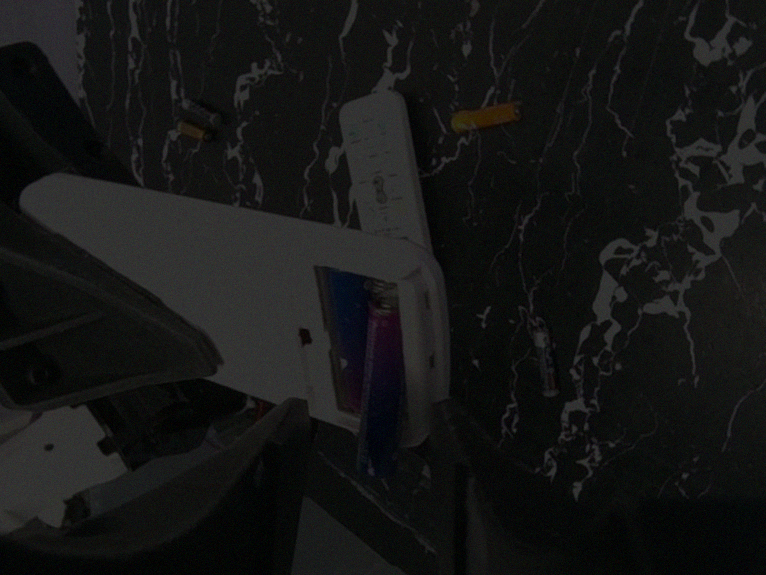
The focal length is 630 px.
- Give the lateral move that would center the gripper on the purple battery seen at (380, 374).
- right: 0.4 cm
